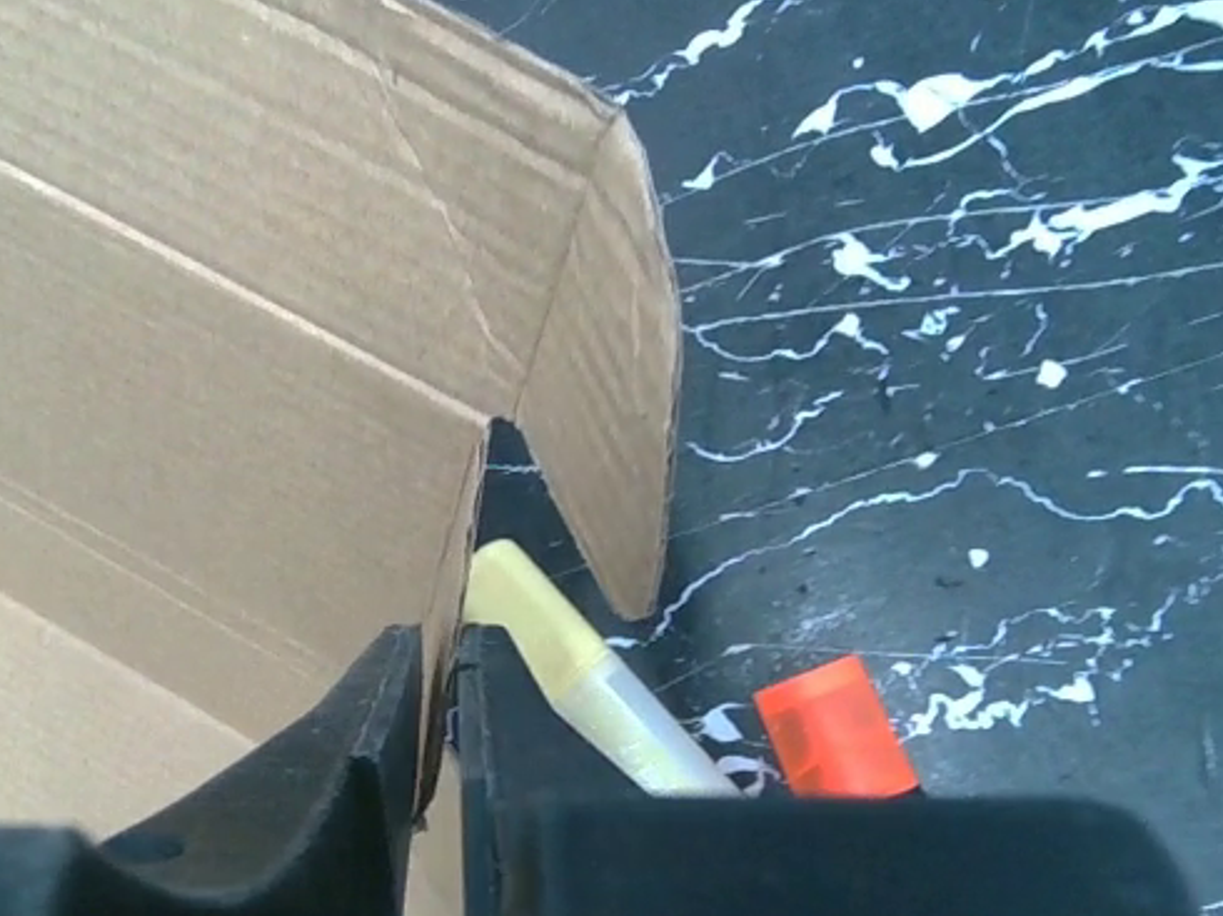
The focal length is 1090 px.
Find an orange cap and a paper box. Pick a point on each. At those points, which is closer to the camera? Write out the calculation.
Orange cap: pixel (822, 715), depth ≈ 24.6 cm
Paper box: pixel (73, 235), depth ≈ 16.4 cm
Compare the depths: 16.4 < 24.6
Closer to the camera: paper box
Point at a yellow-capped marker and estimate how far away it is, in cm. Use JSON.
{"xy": [595, 695], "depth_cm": 26.0}
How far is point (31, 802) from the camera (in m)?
0.265
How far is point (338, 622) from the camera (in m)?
0.204
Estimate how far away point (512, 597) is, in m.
0.269
